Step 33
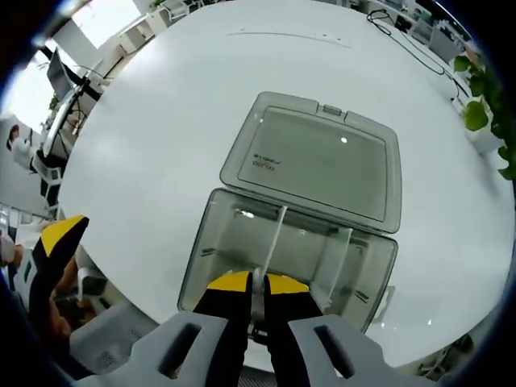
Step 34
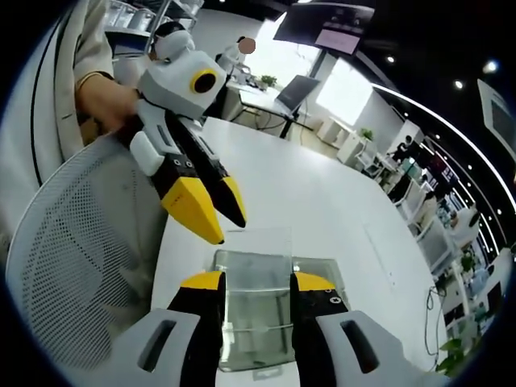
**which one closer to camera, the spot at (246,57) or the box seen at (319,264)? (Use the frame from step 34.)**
The box seen at (319,264)

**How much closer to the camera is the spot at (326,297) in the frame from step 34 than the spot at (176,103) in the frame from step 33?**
15.2 cm

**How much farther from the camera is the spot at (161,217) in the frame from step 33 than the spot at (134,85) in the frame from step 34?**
7.5 cm

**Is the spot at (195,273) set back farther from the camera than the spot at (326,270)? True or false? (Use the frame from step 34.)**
False

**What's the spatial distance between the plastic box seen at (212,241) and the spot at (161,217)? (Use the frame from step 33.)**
Roughly 8.2 cm

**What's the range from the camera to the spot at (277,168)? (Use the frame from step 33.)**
Roughly 14.6 cm

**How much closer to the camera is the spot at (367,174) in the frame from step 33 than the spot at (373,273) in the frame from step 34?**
21.8 cm

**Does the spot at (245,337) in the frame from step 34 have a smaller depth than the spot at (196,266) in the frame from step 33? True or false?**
False

